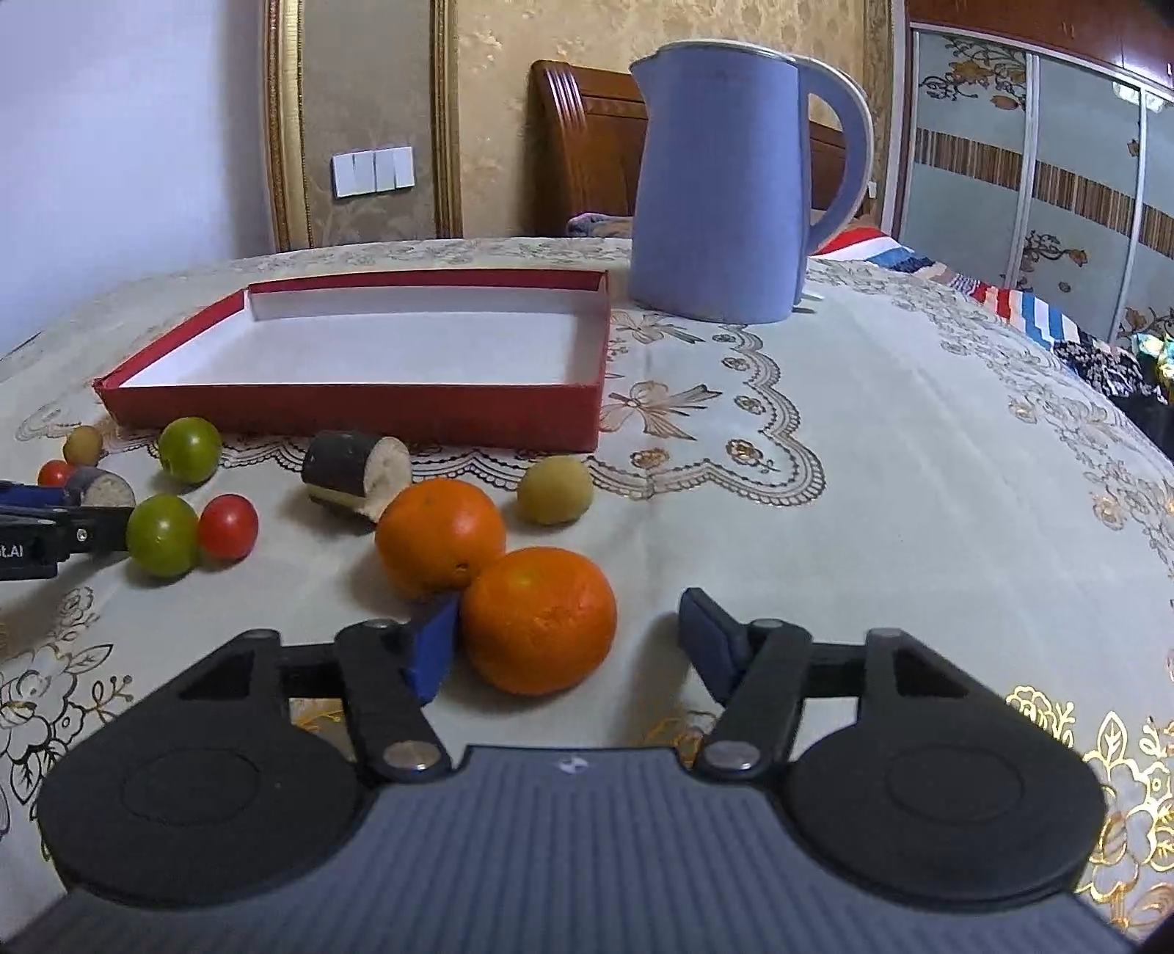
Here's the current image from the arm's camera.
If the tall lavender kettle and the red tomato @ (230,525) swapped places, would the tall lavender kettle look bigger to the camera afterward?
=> yes
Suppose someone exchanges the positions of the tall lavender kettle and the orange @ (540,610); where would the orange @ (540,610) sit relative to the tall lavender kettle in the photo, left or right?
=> right
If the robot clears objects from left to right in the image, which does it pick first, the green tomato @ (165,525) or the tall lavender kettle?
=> the green tomato
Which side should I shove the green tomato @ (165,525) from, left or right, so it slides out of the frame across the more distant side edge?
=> left
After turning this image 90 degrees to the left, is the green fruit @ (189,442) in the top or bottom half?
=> bottom
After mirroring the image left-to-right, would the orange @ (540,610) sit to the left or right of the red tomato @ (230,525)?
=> left
